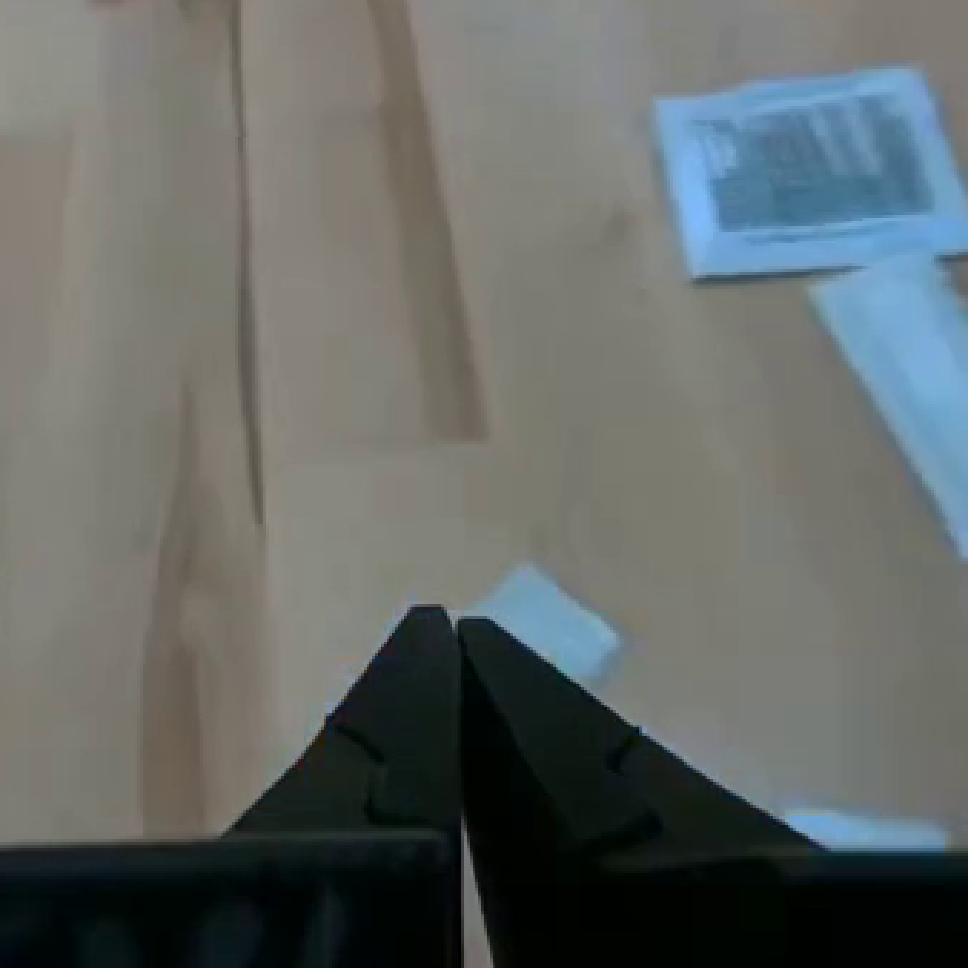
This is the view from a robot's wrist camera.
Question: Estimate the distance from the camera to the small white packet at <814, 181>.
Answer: 18.9 centimetres

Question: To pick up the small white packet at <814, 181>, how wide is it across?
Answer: 5.7 centimetres

